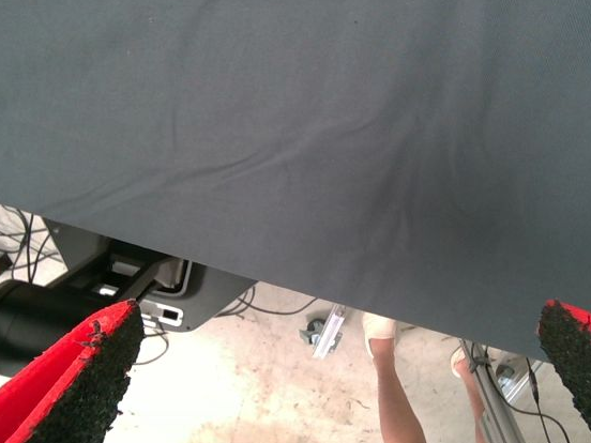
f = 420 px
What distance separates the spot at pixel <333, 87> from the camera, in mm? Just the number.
245
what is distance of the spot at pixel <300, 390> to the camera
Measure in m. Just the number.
1.677
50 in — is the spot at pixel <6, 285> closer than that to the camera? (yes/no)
yes
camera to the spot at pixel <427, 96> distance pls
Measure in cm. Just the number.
24.4
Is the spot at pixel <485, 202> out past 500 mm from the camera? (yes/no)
no
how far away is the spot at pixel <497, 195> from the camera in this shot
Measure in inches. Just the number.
10.6
